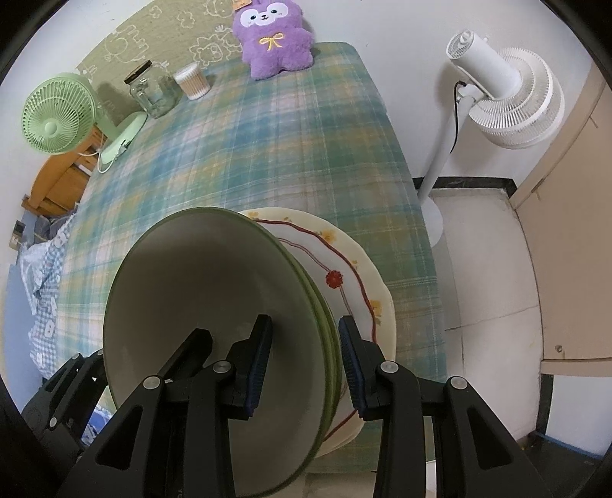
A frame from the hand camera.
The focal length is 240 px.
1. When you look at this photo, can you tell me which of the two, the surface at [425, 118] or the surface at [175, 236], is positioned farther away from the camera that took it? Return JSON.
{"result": "surface at [425, 118]"}
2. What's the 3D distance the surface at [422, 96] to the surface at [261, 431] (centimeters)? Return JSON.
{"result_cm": 78.0}
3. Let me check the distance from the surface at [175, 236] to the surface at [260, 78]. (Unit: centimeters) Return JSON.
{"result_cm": 39.6}
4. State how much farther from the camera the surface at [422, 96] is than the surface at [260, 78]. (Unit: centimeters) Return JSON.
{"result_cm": 16.3}
